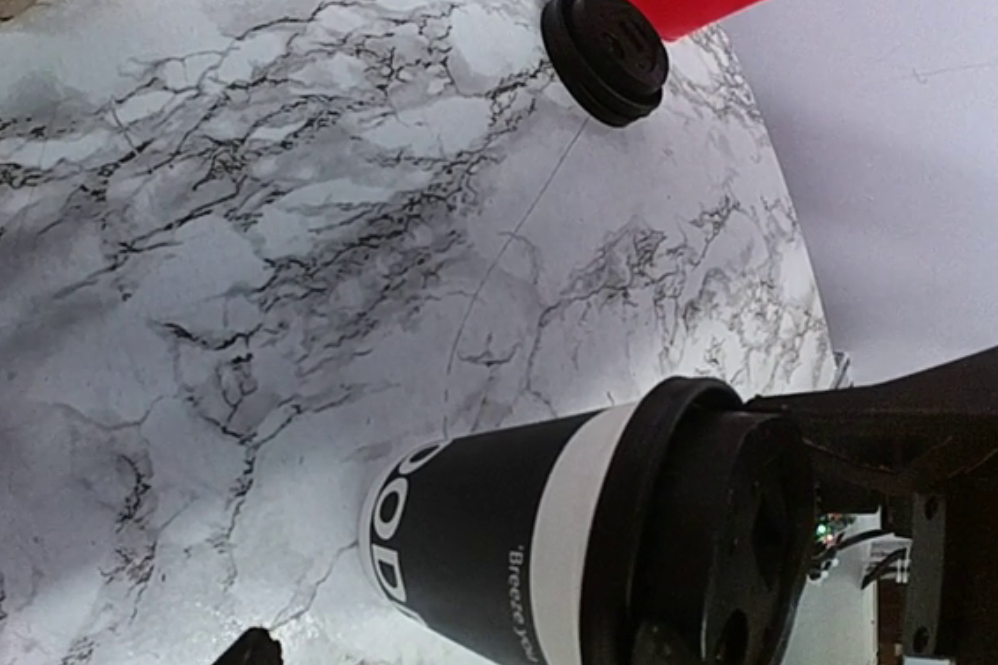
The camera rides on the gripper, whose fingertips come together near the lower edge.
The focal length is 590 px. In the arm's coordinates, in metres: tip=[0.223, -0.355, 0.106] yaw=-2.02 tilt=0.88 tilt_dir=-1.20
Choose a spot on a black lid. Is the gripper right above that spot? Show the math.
Black lid: pixel (608, 55)
Going straight down, the gripper lands at: (255, 565)
Error right in the image ≈ 0.168 m
Error up in the image ≈ 0.241 m
Image right, in the arm's axes = (cos(yaw), sin(yaw)) = (cos(-2.02), sin(-2.02)) = (-0.434, -0.901)
Image up, in the arm's axes = (-sin(yaw), cos(yaw)) = (0.901, -0.434)
Move = error right × image right + error up × image up = 0.168 × (-0.434, -0.901) + 0.241 × (0.901, -0.434) = (0.144, -0.256) m
New position = tip + move = (0.223, -0.355) + (0.144, -0.256) = (0.367, -0.611) m
Length of the move = √(0.144² + (-0.256)²) = 0.294 m
Lined up (within 0.02 m)? 0.294 ≥ 0.02, so no
